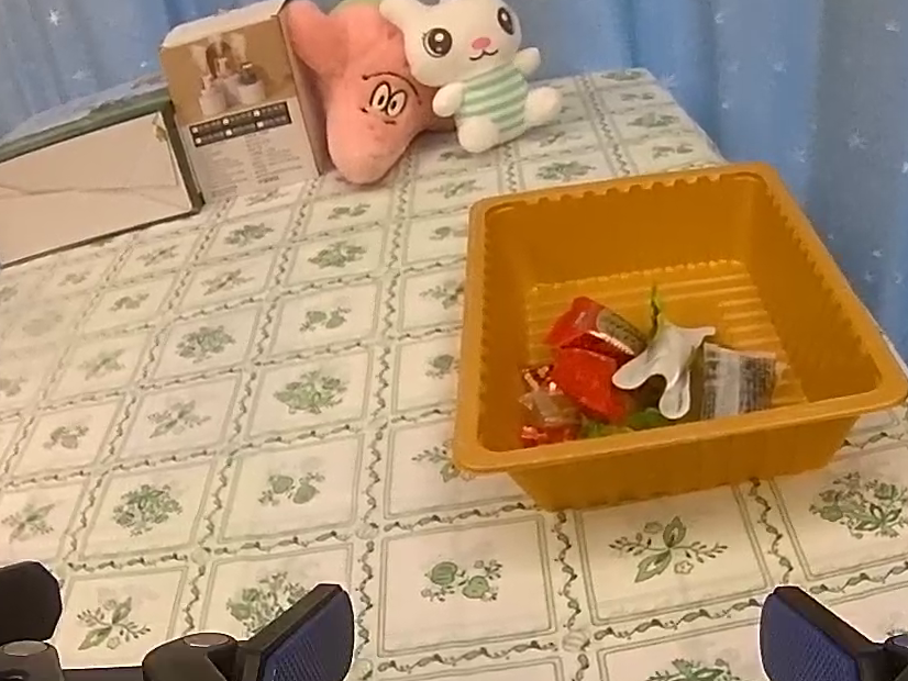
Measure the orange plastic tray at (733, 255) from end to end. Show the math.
Physical size ≈ 21.4 cm
Edges: (462, 362), (862, 306)
Apparent size = √((862 - 462)² + (362 - 306)²) = 404 px
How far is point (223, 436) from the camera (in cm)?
51.2
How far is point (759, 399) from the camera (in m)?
0.438
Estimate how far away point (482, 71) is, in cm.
75.0
